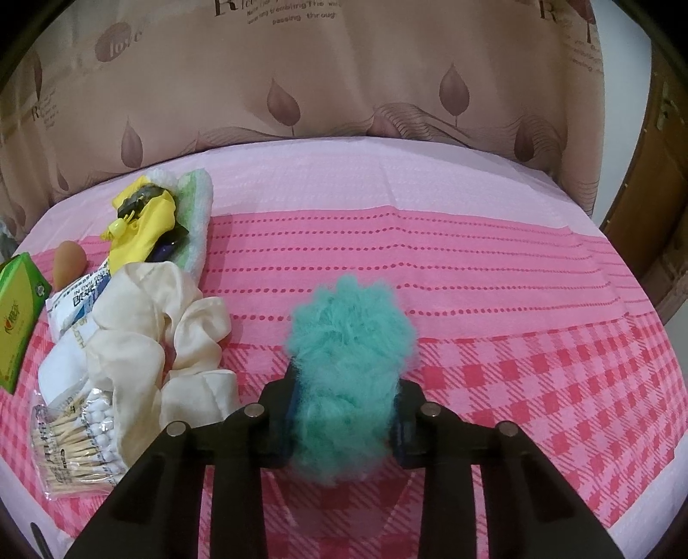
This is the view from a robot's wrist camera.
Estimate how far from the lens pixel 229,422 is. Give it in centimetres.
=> 7.1
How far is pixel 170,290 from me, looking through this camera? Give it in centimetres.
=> 10.5
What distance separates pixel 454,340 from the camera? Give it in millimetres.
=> 138
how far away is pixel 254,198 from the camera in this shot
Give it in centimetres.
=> 23.6
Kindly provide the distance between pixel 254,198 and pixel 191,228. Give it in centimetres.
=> 9.9
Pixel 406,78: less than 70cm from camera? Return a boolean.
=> true
